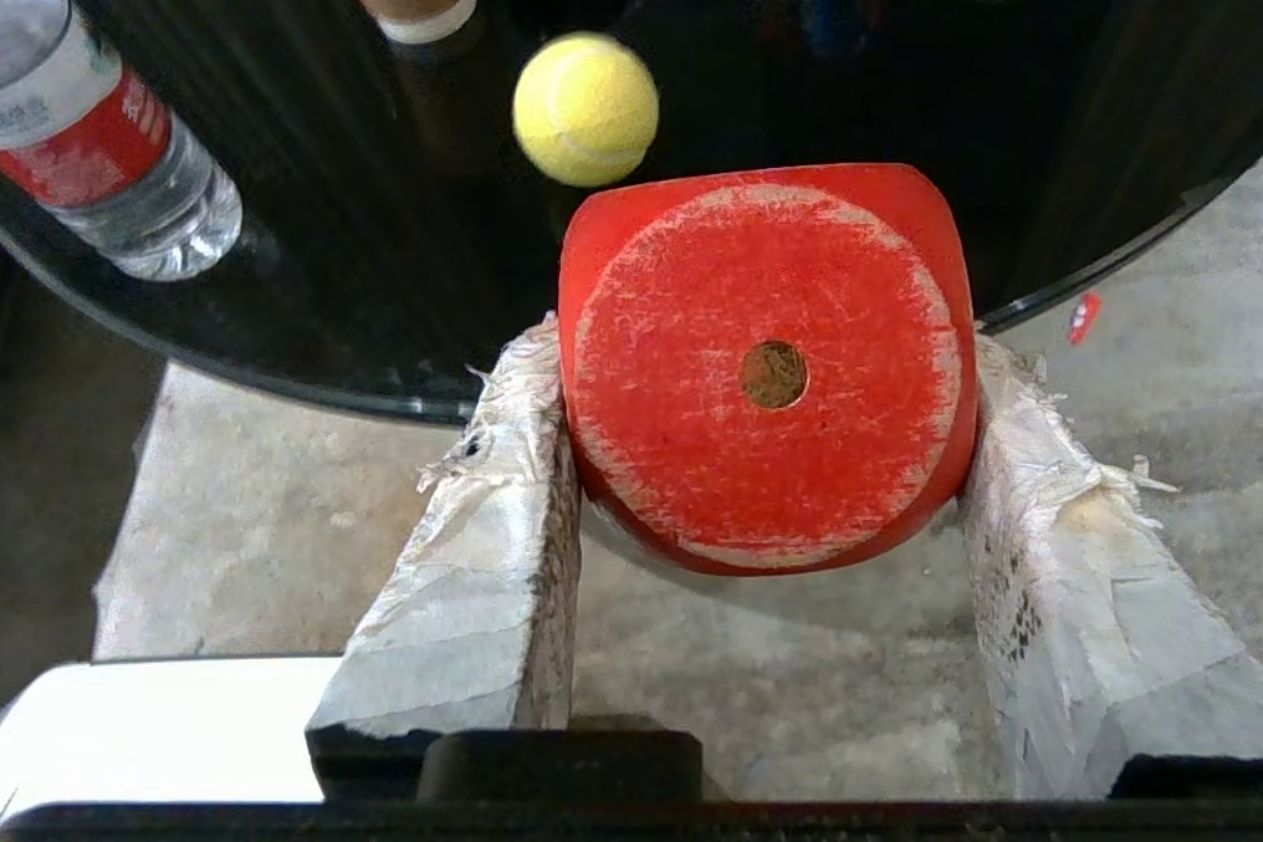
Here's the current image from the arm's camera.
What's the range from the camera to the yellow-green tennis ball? Looks like 34.3 centimetres.
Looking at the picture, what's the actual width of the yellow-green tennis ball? Close to 6.4 centimetres.
